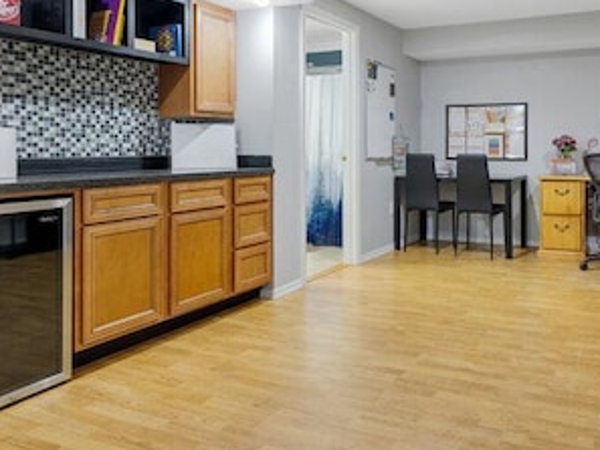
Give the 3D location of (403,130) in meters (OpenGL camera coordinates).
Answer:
(1.12, 1.02, -5.40)

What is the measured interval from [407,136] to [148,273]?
3.30 metres

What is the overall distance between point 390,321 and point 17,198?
1.93 m

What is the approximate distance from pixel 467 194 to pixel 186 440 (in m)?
3.44

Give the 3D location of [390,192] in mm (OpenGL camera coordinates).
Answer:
(954, 337, -5253)

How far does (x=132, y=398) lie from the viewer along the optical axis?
8.25ft

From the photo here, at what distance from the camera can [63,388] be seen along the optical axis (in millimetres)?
2698

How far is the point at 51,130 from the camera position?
123 inches

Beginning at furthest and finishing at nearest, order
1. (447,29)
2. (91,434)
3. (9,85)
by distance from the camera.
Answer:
(447,29) > (9,85) > (91,434)

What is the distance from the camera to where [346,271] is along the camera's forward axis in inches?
179

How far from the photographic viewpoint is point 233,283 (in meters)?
3.52

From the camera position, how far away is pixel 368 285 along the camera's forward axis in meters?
4.02

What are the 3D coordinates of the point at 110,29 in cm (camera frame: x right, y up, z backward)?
(-100, 110, -309)

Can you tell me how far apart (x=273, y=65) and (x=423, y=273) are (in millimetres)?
2047

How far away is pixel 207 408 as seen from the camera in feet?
7.69

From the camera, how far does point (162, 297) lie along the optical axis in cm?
314

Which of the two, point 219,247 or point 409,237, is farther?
point 409,237

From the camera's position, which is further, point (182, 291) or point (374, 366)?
point (182, 291)

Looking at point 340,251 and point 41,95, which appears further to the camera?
point 340,251

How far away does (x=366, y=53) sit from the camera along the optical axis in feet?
15.2

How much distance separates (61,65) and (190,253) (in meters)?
1.23

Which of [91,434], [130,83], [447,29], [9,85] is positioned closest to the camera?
[91,434]

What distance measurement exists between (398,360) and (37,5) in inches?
102
